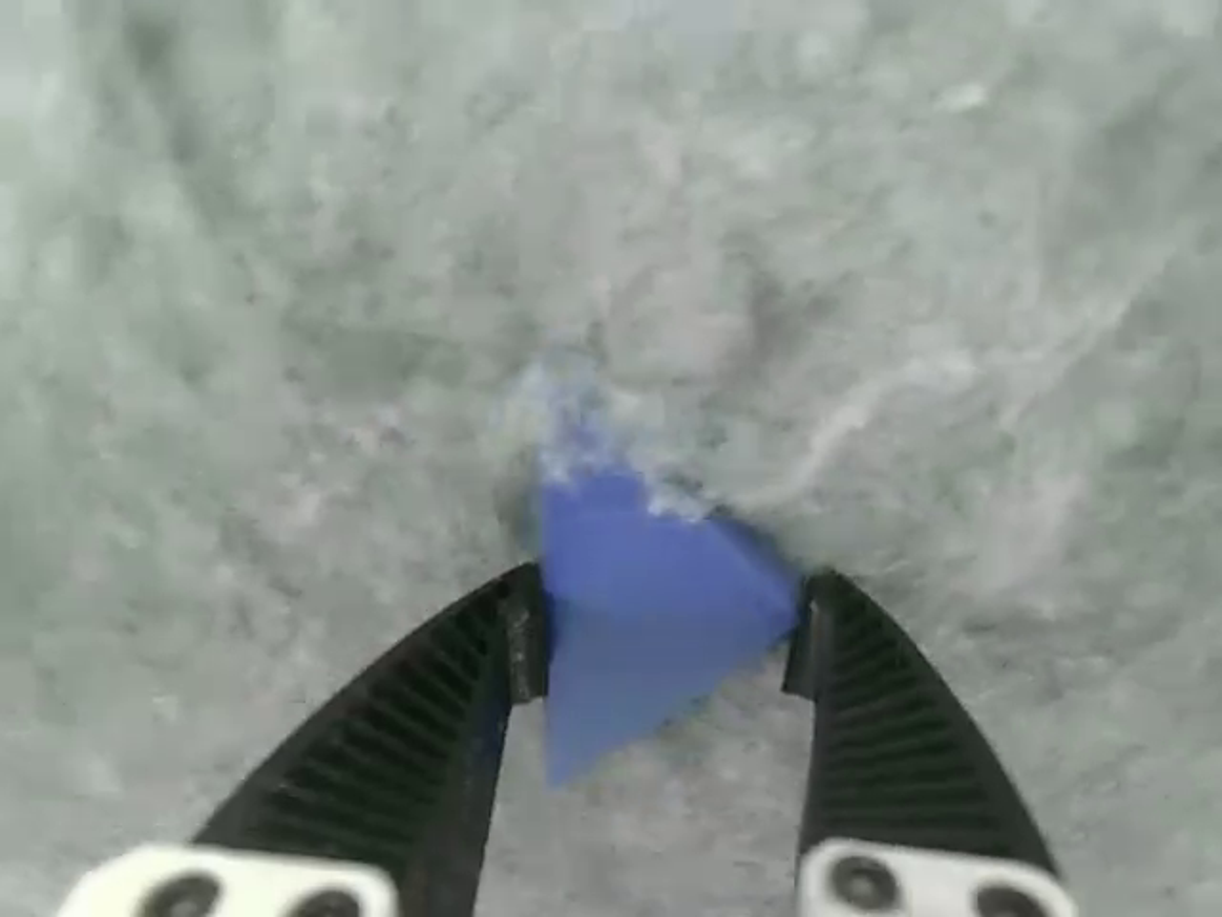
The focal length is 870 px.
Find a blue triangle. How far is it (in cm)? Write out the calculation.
Location: (669, 602)
Edges: (553, 626), (795, 620)
Apparent size = √((795 − 553)² + (626 − 620)²) = 242 px
Real size ≈ 3.2 cm
Distance = focal length × real size ÷ apparent size = 870 × 3.2 ÷ 242 = 11.5 cm
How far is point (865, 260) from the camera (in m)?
0.096
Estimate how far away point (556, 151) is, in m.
0.094
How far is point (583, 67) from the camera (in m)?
0.090
